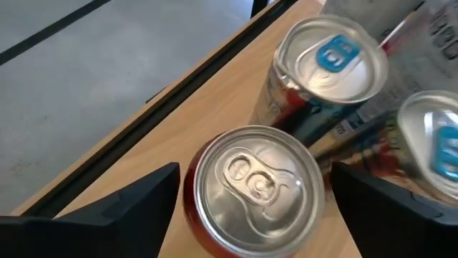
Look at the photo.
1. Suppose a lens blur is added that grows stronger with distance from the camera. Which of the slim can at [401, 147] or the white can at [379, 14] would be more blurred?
the white can
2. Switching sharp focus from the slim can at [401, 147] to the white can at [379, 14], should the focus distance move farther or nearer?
farther
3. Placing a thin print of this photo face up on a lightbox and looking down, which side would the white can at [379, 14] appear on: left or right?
right
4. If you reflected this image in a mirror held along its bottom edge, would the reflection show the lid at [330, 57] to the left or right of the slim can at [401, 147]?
left
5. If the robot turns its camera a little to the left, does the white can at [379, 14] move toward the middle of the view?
no
